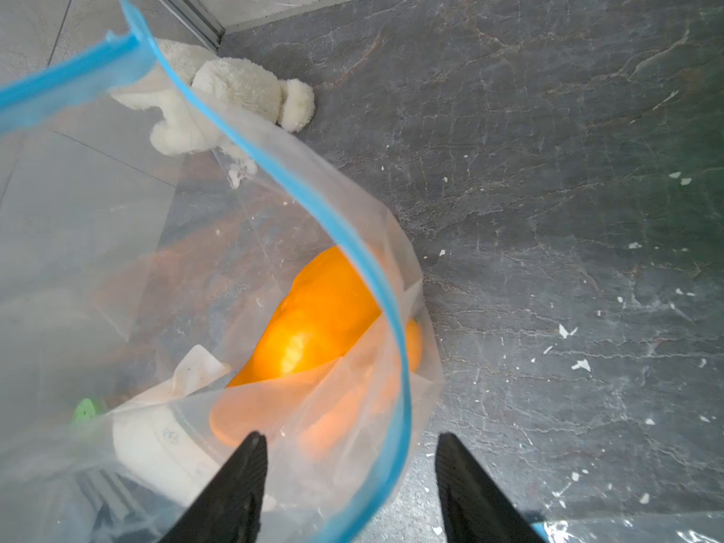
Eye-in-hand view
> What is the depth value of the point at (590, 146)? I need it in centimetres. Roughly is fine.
25 cm
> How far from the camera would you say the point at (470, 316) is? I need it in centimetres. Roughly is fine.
27 cm
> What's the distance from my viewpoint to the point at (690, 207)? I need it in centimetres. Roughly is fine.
22 cm
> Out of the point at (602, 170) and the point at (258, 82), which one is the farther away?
the point at (258, 82)
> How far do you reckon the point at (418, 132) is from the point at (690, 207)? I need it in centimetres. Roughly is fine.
22 cm
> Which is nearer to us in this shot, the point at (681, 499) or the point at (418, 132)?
the point at (681, 499)
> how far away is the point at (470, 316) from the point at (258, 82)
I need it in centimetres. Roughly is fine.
34 cm
